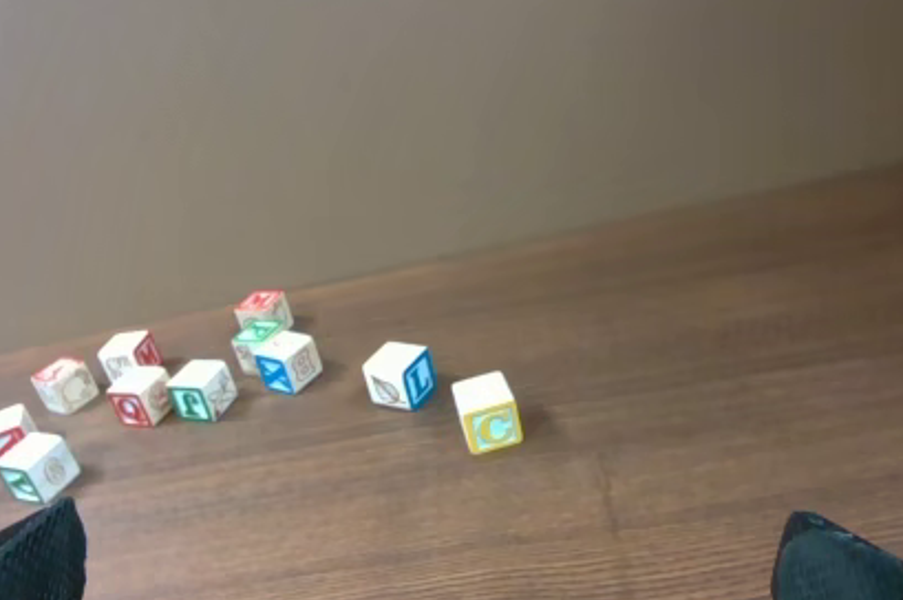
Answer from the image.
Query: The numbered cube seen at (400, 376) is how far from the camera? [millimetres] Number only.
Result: 429
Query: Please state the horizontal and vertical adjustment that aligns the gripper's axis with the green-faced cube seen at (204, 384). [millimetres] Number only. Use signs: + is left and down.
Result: [150, 184]
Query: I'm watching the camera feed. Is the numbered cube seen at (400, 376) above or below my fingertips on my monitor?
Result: above
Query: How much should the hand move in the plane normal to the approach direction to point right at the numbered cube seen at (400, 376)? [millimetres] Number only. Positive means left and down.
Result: [20, 157]
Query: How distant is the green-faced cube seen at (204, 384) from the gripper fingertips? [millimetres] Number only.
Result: 404
